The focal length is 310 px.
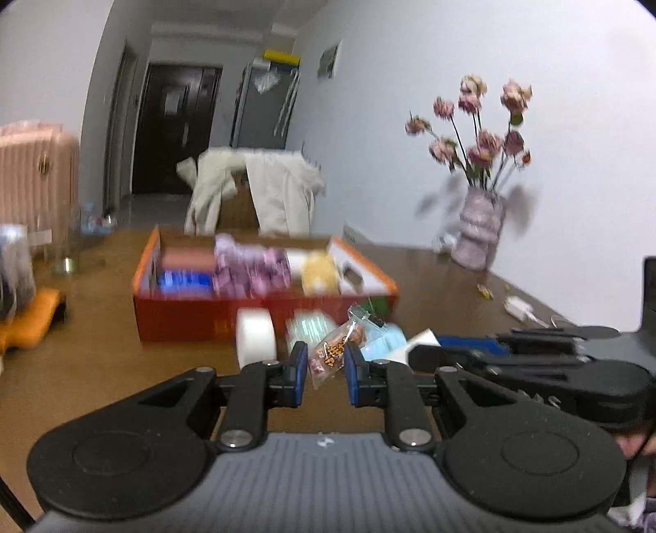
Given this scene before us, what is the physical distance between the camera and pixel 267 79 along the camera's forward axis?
2.576 metres

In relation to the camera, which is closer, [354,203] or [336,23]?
[354,203]

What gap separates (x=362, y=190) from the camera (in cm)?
162.1

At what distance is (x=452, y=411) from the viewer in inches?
2.93

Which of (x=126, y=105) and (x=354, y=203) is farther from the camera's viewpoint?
(x=126, y=105)

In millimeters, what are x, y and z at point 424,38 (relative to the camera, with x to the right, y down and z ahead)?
(453, -1101, 1066)

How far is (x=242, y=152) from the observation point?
114.6 cm

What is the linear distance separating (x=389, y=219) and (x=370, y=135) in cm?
50.9

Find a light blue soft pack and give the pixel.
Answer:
(383, 345)

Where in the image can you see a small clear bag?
(336, 349)

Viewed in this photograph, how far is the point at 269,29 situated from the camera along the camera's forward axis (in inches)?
115.47

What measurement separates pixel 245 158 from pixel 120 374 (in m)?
1.069

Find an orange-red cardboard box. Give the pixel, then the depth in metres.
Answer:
(230, 318), 0.318 metres

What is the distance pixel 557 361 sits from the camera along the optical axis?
116 mm

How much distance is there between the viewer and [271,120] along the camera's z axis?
9.205ft

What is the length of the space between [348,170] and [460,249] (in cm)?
108.9

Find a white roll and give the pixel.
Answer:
(255, 340)

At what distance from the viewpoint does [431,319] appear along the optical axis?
1.632 feet

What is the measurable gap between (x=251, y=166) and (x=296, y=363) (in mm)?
1175

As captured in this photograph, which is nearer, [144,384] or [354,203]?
[144,384]

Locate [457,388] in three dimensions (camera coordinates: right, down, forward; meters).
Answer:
(0.039, 0.034, 0.081)
